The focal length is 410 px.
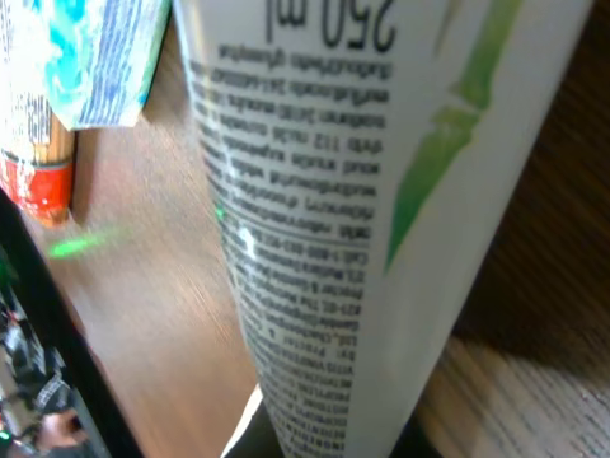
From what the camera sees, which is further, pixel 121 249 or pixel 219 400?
pixel 121 249

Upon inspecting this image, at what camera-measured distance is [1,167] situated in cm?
24.3

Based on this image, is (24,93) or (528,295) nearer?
(528,295)

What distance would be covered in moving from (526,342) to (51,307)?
1.423 feet

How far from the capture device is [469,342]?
9.3cm

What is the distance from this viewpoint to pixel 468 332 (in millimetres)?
92

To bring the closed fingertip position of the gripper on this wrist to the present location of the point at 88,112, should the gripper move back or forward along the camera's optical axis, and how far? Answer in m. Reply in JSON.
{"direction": "forward", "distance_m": 0.060}

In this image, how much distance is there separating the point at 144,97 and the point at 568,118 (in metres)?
0.147

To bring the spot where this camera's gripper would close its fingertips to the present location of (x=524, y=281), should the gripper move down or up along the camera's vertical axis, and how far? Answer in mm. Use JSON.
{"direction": "up", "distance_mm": 24}

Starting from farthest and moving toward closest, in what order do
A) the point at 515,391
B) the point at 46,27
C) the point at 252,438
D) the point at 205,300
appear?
the point at 205,300, the point at 46,27, the point at 515,391, the point at 252,438

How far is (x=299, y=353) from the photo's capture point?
0.180 ft

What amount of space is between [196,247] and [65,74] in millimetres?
77

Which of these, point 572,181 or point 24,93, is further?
point 24,93

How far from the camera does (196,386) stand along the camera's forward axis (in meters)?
0.220

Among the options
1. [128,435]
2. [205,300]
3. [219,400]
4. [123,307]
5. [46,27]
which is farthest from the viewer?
[128,435]

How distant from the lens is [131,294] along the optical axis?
9.89 inches

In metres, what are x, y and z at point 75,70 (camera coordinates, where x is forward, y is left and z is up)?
(0.143, 0.077, 0.053)

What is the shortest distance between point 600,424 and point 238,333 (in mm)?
127

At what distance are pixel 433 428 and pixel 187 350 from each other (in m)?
0.143

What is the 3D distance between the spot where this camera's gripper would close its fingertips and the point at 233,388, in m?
0.108

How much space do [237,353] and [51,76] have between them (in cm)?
12.5

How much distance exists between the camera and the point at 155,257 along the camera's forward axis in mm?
209

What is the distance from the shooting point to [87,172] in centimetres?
24.5

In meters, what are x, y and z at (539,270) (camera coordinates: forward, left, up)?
(0.076, -0.045, -0.008)

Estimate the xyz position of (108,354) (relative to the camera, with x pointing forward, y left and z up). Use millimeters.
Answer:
(332, 153, -98)

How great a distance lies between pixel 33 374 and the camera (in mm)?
416

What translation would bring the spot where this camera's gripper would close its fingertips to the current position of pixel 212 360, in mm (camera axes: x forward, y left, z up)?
(101, 49, -27)
